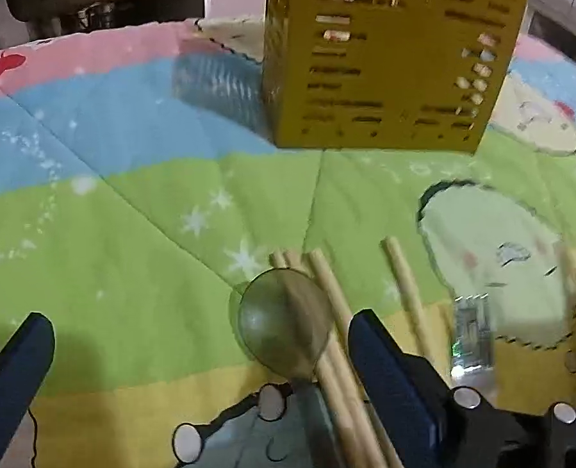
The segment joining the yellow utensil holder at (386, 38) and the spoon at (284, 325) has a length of 15.6 cm.
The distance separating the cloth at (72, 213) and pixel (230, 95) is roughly 13.9 cm.
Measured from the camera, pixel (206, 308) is 16.3 cm away.
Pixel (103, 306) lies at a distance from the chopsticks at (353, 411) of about 11.1 cm.
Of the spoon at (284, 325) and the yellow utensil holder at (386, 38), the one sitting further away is the yellow utensil holder.
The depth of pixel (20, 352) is 8.0 cm.
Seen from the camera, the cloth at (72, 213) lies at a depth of 18.1 cm.
